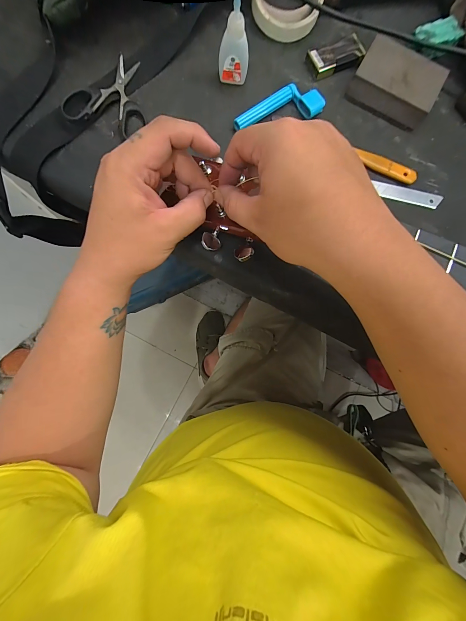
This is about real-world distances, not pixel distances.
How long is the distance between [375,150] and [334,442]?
0.36 metres

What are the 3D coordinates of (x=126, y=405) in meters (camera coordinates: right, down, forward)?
(-0.390, 0.347, 0.977)

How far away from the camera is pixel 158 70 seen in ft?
1.07

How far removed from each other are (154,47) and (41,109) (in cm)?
15.6

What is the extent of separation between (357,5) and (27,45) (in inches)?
16.43

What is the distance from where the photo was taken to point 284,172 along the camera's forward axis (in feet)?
0.55

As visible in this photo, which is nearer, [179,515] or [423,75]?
[179,515]

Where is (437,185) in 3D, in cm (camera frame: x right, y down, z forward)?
(25.2, -15.4, 32.9)

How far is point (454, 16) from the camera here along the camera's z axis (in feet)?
1.12

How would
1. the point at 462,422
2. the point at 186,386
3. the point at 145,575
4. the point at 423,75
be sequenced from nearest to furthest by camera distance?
the point at 145,575
the point at 462,422
the point at 423,75
the point at 186,386

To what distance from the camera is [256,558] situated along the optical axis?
0.16m

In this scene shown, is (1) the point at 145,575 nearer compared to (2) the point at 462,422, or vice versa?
(1) the point at 145,575

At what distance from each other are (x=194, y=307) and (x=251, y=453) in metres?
0.78

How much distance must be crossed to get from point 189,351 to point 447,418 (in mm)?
906

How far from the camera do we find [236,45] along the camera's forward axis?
29.3 cm

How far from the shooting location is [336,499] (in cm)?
25.0

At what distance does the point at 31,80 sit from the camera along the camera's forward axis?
31.3 cm

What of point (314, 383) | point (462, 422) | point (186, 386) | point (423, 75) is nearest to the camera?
point (462, 422)

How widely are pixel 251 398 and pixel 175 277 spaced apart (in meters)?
0.38

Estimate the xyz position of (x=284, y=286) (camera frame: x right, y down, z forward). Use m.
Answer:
(0.057, -0.027, 0.294)

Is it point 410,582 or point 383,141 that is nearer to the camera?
point 410,582

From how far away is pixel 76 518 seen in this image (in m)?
0.17

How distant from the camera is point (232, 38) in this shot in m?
0.29
